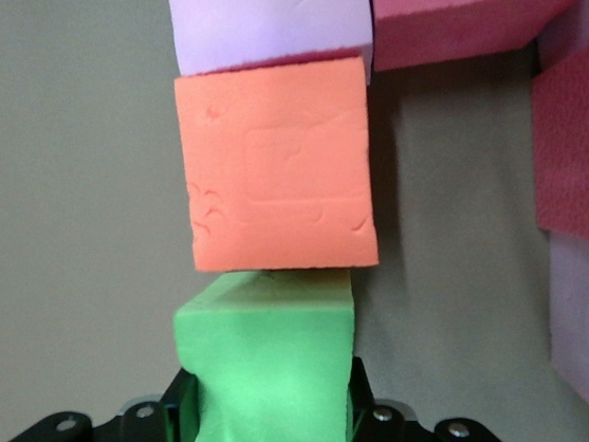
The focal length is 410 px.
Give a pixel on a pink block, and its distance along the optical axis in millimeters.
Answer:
(267, 20), 120 millimeters

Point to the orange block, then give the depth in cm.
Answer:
[277, 167], 12.6 cm

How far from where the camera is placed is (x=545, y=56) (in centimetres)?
15.7

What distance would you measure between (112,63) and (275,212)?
0.120 meters

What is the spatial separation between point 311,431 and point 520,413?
10.8 centimetres

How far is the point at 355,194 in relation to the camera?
12.4 cm

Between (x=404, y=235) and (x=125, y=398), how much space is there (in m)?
0.164

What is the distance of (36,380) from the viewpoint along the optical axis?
21.8 centimetres

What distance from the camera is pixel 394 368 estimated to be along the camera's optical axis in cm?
18.4

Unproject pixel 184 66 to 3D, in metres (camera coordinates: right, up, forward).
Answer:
(-0.033, 0.047, 0.126)

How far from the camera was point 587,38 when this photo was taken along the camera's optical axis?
127 mm

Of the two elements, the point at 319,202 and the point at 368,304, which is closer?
the point at 319,202

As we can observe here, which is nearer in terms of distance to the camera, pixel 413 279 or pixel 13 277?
pixel 413 279

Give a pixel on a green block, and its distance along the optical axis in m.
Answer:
(267, 373), 0.130 m

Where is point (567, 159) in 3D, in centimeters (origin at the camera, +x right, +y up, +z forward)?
(9.4, 2.1, 13.9)

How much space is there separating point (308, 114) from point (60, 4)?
0.145 metres

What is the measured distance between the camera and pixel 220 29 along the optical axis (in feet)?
0.402

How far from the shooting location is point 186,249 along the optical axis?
0.636ft

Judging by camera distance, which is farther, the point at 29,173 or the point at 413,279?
the point at 29,173

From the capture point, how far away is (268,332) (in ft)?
0.421
